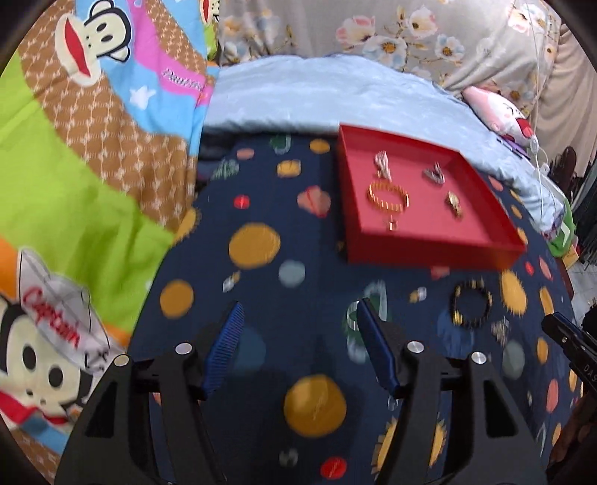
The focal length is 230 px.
**Question:** Which is farther away in this picture, point [311, 89] or point [183, 288]? Tell me briefly.
**Answer:** Point [311, 89], it's more distant.

**Question:** does point [262, 105] sit further than 16 cm away from the lens
(Y/N)
**Answer:** Y

**Question:** Depth of point [141, 320] from the viewer? Tell me briefly.
**Answer:** Roughly 16.6 cm.

